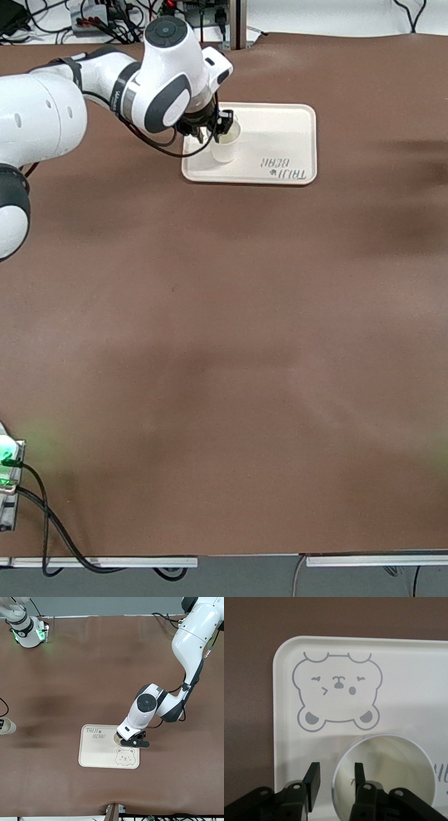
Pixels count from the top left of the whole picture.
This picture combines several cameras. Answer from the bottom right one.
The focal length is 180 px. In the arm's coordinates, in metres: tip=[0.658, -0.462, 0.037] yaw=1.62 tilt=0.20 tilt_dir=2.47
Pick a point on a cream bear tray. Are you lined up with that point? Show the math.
Cream bear tray: at (407, 690)
Going straight down, the gripper lands at: (336, 779)
Error right in the image ≈ 0.090 m
Error up in the image ≈ 0.089 m
Image right, in the arm's axes = (cos(yaw), sin(yaw)) = (cos(1.62), sin(1.62)) = (-0.049, 0.999)
Image up, in the arm's axes = (-sin(yaw), cos(yaw)) = (-0.999, -0.049)
Move = error right * image right + error up * image up = 0.090 * (-0.049, 0.999) + 0.089 * (-0.999, -0.049) = (-0.093, 0.086) m
Target = tip + move = (0.658, -0.462) + (-0.093, 0.086) = (0.565, -0.376) m
Length of the move = sqrt((-0.093)^2 + 0.086^2) = 0.127 m
Lined up (within 0.02 m)? 0.127 >= 0.02, so no
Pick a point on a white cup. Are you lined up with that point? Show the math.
White cup: at (393, 770)
Going straight down, the gripper lands at: (336, 779)
Error right in the image ≈ 0.065 m
Error up in the image ≈ -0.002 m
Image right, in the arm's axes = (cos(yaw), sin(yaw)) = (cos(1.62), sin(1.62)) = (-0.049, 0.999)
Image up, in the arm's axes = (-sin(yaw), cos(yaw)) = (-0.999, -0.049)
Move = error right * image right + error up * image up = 0.065 * (-0.049, 0.999) + (-0.002) * (-0.999, -0.049) = (-0.001, 0.065) m
Target = tip + move = (0.658, -0.462) + (-0.001, 0.065) = (0.657, -0.397) m
Length of the move = sqrt((-0.001)^2 + 0.065^2) = 0.065 m
Lined up (within 0.02 m)? 0.065 >= 0.02, so no
